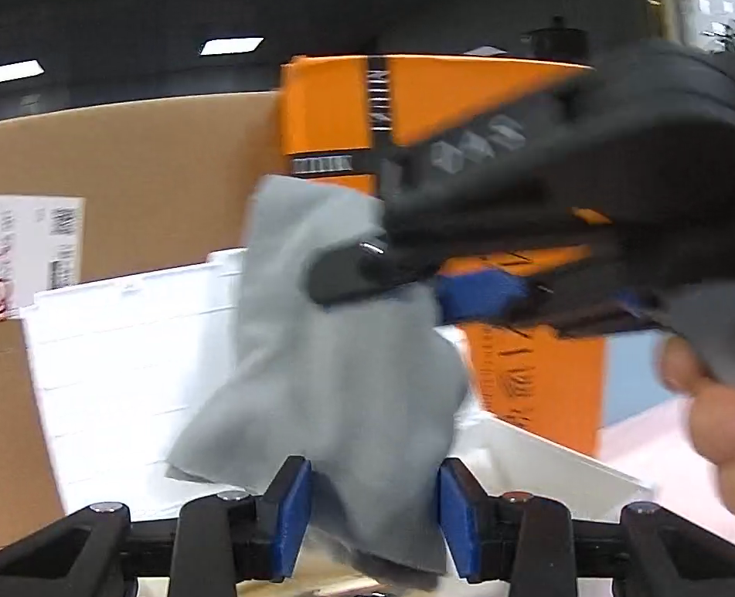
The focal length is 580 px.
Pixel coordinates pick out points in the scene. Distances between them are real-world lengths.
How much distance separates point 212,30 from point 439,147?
4030 mm

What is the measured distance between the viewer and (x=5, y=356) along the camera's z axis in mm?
309

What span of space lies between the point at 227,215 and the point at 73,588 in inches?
12.15

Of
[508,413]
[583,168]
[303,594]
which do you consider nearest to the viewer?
[583,168]

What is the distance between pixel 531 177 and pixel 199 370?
17.7 centimetres

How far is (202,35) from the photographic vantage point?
354.1 cm

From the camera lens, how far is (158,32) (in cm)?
340.2

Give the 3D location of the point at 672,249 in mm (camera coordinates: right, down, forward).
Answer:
(67, -12, 115)

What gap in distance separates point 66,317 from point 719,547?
0.23 metres

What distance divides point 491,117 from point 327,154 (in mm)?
207

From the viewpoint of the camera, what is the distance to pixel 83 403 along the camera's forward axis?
212 mm

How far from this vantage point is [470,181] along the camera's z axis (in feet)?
0.37

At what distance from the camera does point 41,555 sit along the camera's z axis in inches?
3.06

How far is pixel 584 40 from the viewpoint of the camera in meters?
2.87

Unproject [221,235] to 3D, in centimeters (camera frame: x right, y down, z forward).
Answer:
(-9.2, -4.0, 35.6)

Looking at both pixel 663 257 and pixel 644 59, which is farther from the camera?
pixel 663 257

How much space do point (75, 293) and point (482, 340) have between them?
0.23 meters

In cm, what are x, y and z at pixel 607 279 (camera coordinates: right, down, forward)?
(6.4, -0.6, 14.6)

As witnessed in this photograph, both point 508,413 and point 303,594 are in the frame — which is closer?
point 303,594

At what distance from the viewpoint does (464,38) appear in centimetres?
403.2

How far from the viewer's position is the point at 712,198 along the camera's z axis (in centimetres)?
9.9

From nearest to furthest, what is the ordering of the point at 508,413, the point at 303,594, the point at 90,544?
1. the point at 90,544
2. the point at 303,594
3. the point at 508,413

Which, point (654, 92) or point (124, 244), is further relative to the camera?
point (124, 244)
